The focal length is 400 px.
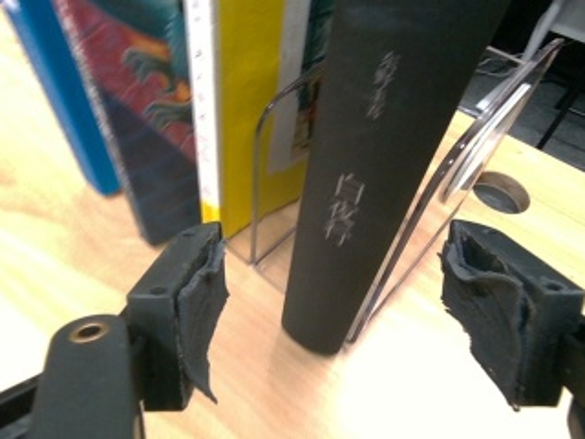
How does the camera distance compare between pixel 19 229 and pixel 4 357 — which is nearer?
pixel 4 357

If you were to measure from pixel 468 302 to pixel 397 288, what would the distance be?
17.5 cm

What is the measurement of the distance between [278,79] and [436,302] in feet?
0.553

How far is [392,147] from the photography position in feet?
0.401

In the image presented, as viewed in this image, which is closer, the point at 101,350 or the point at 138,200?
the point at 101,350

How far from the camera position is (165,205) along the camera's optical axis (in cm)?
25.3

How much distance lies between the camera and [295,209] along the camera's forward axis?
29.2 cm

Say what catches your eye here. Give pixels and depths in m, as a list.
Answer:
- black book (382,156): 0.125 m

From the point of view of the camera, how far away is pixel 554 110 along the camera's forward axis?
5.309ft

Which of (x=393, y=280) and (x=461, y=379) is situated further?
(x=393, y=280)

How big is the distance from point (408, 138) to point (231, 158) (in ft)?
0.389

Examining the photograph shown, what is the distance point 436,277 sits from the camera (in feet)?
0.876

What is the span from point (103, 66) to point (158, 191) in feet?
0.264

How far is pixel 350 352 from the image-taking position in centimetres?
22.9

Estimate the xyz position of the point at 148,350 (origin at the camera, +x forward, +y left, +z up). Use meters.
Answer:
(0.071, 0.025, -0.023)

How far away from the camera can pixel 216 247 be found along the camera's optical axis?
9.9 cm

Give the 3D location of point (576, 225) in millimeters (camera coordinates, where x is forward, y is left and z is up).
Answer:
(311, -228, -5)

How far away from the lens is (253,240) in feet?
0.779
